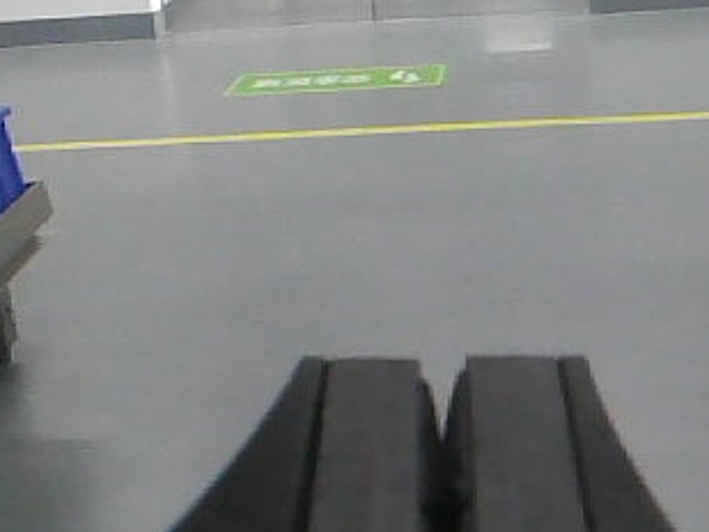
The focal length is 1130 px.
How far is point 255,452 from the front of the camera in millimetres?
105

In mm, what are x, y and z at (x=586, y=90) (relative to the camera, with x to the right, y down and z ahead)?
(707, -530, 3414)

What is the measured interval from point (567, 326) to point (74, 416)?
33.80 inches

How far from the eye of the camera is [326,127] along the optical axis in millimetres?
3328

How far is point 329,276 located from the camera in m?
2.375

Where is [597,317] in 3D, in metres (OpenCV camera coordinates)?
(0.445, 0.094, 2.097)

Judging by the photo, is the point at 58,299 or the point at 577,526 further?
the point at 58,299

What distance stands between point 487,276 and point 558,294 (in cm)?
16.7

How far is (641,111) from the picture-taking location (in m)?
3.190

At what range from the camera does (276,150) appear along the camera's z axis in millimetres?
3163

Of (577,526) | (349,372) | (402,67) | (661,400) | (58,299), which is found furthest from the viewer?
(402,67)

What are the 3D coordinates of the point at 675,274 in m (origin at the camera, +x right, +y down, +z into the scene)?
(0.628, 0.017, 2.226)

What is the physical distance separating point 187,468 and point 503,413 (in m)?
1.732

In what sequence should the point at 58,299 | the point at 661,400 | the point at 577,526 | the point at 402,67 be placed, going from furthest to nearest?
the point at 402,67
the point at 58,299
the point at 661,400
the point at 577,526

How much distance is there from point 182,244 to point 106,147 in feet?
2.793

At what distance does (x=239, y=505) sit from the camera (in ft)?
0.323

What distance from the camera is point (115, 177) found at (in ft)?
10.105

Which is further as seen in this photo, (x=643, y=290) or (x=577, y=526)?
(x=643, y=290)

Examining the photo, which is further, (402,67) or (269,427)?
(402,67)

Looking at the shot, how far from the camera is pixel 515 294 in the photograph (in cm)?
221.0

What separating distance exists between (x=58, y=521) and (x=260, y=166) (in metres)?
1.483

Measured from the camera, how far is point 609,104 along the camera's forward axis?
3.266m

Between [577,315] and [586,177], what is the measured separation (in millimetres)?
724
